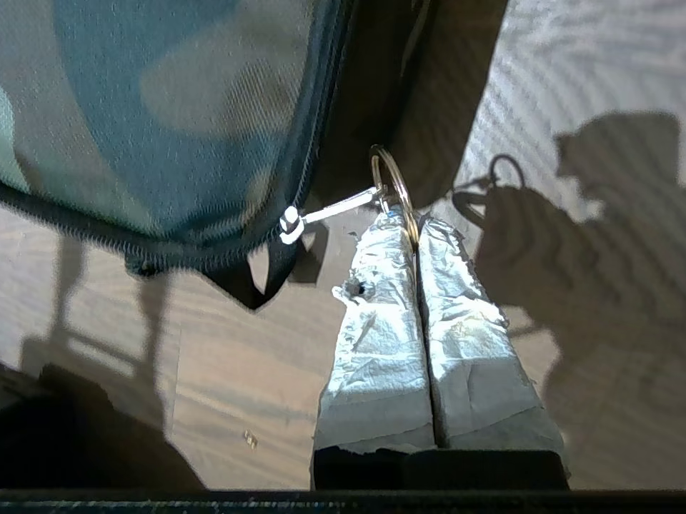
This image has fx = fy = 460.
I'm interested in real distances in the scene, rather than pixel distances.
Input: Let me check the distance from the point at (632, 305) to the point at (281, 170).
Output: about 234 millimetres
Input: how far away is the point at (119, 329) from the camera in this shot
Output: about 408 millimetres
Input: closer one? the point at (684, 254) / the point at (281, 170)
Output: the point at (281, 170)
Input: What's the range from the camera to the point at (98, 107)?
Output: about 151 millimetres
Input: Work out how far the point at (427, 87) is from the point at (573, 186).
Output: about 104 millimetres
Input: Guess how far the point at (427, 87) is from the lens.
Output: about 273 millimetres
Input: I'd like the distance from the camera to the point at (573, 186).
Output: about 261 millimetres
